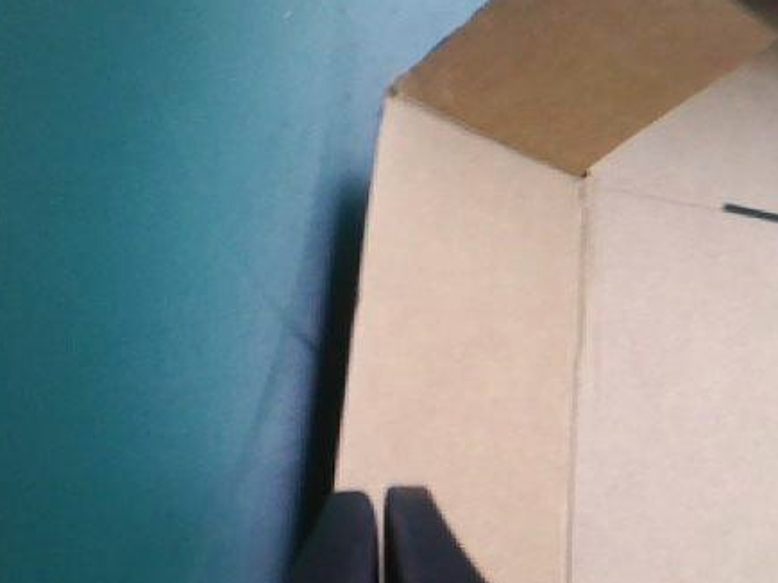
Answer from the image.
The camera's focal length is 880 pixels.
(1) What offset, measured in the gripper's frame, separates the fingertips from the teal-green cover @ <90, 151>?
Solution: You'd move 93 mm to the left, 21 mm up and 195 mm forward.
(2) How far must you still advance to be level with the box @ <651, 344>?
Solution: 203 mm along the approach axis.
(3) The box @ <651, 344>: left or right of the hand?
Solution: Confirmed: right.
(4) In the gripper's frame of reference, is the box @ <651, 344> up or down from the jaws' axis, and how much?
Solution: For the arm to point straight at the box @ <651, 344>, its up/down shift in gripper coordinates is 52 mm down.
